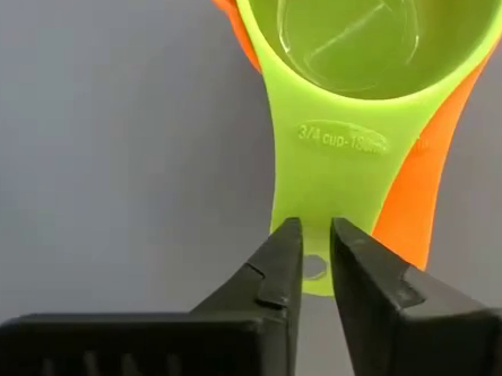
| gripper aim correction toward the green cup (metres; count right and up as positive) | (0.017, 0.055) |
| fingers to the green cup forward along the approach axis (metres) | 0.033 |
